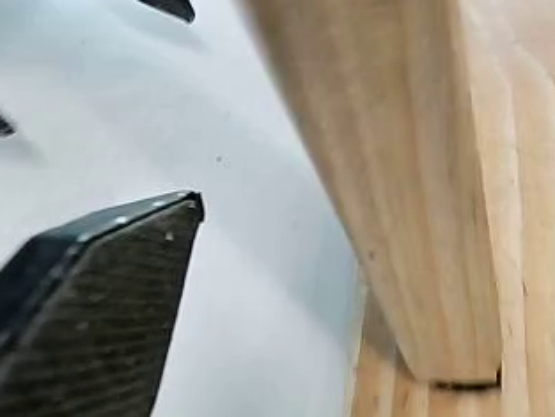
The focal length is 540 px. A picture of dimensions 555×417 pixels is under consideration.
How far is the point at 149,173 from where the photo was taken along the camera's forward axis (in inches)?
8.75

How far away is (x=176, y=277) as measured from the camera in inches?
3.68

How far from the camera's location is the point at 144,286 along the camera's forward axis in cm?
8.4

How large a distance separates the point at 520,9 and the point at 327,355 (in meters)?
0.211

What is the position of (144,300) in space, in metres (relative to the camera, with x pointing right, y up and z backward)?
(-0.019, -0.013, -0.083)

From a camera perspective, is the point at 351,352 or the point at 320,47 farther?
the point at 351,352

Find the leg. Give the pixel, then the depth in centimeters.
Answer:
[373, 96], 7.3 centimeters

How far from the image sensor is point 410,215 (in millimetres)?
92

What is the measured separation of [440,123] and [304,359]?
98 millimetres

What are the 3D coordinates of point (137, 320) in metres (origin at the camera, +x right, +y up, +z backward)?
(-0.019, -0.016, -0.081)

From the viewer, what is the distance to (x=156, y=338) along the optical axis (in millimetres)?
86

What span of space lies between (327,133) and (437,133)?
0.017 meters

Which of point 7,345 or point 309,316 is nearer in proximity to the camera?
point 7,345

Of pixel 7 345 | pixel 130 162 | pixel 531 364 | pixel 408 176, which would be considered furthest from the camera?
pixel 130 162

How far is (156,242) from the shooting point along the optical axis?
3.47 inches

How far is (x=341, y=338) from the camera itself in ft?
0.514

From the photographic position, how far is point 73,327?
0.069 m

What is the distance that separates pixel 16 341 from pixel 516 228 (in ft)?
0.482
